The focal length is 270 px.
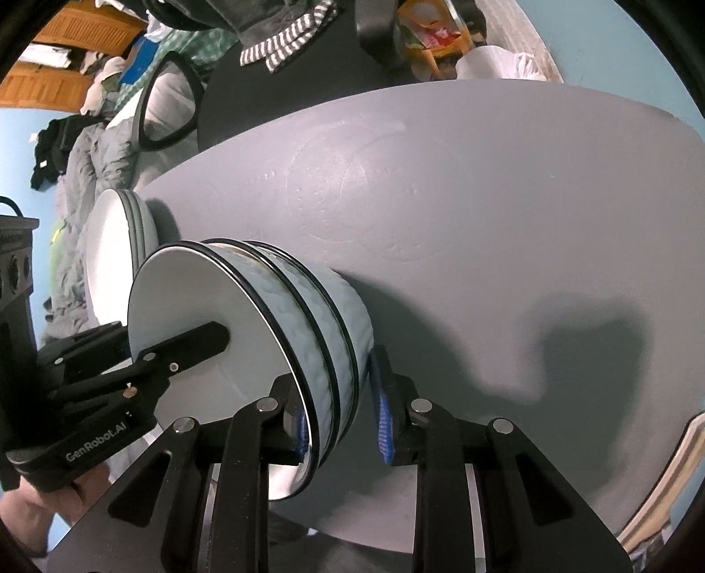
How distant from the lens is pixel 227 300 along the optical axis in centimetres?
12.9

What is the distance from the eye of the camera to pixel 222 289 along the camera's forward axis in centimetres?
12.3

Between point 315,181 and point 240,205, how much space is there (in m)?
0.066

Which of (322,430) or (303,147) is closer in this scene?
(322,430)

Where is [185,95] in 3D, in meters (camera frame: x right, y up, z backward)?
(-0.669, 0.781, -0.747)

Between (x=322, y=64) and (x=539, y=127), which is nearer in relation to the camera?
(x=539, y=127)

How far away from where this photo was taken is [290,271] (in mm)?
102

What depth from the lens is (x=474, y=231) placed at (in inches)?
5.20

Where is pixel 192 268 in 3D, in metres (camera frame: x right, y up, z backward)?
(-0.070, 0.008, -0.106)

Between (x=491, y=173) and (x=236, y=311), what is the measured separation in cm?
15.5

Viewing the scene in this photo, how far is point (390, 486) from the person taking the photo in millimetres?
165

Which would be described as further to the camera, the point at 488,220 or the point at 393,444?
the point at 488,220

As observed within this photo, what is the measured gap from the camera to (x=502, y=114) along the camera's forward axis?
0.376ft

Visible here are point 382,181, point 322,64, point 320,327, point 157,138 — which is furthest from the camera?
point 157,138

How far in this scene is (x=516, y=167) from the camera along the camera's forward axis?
0.117m

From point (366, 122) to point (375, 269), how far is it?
0.090 m

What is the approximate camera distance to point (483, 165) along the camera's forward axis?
125 millimetres

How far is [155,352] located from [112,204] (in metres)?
0.257

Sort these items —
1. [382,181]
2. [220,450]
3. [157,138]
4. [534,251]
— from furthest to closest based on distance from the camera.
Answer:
[157,138] > [382,181] > [534,251] > [220,450]

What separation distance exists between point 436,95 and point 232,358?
19.6cm

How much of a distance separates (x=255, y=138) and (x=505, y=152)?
0.173 metres

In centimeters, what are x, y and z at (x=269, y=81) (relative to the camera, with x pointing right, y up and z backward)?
(-16.2, 41.0, -41.5)

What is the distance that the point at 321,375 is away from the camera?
0.086 meters
